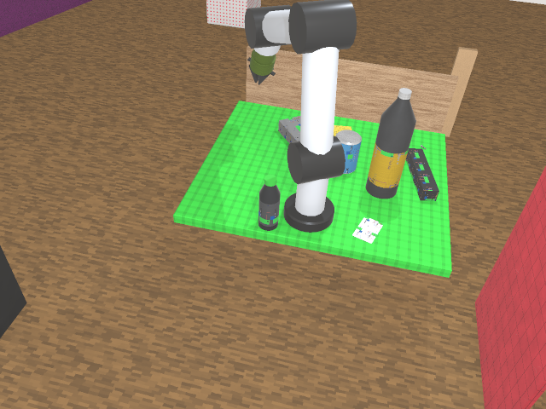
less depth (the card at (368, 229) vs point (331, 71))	point (331, 71)
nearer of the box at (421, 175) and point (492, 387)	box at (421, 175)
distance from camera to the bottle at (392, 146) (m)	1.26
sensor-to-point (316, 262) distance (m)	2.27
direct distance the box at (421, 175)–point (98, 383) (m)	1.33
